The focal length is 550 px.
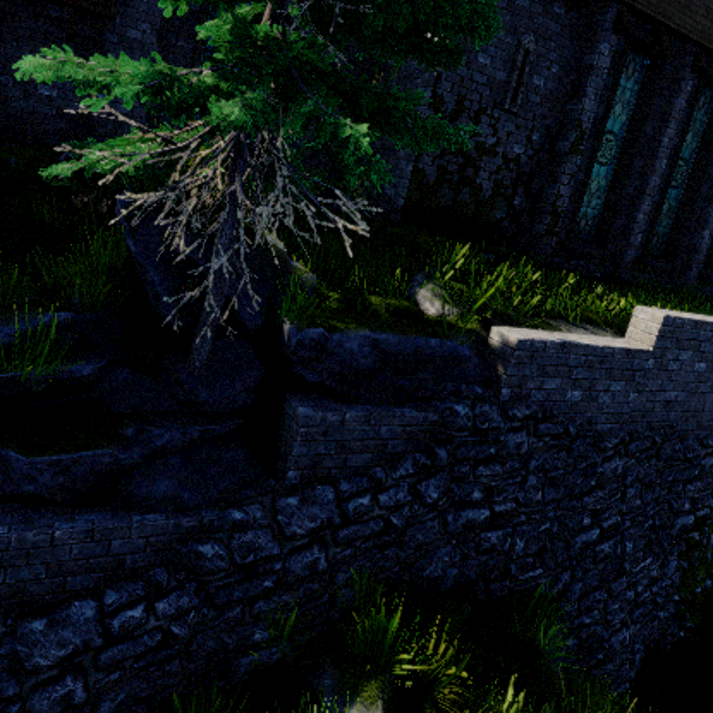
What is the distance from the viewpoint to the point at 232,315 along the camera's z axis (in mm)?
6727

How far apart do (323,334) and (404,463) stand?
207 centimetres

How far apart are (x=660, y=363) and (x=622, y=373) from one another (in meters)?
0.90

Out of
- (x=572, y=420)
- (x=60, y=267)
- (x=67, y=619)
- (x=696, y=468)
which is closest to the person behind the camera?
(x=67, y=619)

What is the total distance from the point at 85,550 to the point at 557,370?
6.48 m

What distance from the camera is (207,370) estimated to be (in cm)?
669

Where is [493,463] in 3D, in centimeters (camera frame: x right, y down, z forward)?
(188, 143, 808)

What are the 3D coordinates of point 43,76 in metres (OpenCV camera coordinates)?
(-2.51, -2.24, 4.00)

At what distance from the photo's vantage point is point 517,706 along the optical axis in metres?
6.91

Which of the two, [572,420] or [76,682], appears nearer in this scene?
[76,682]

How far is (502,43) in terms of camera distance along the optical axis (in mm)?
10954

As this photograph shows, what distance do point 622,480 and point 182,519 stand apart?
7.31 metres

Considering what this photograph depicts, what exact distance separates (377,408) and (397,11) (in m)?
4.52

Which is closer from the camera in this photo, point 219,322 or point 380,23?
point 380,23

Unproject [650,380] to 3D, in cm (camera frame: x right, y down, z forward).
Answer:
(480, 33, 952)

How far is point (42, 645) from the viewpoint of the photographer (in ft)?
18.4

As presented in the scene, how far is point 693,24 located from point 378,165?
1313 cm

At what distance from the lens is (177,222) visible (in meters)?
6.44

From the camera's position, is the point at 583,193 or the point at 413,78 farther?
the point at 583,193

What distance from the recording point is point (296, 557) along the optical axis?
6738 mm

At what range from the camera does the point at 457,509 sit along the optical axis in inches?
310

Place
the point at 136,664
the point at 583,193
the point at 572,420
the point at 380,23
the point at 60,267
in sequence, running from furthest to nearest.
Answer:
1. the point at 583,193
2. the point at 572,420
3. the point at 60,267
4. the point at 136,664
5. the point at 380,23

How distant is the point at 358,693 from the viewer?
6.04 meters
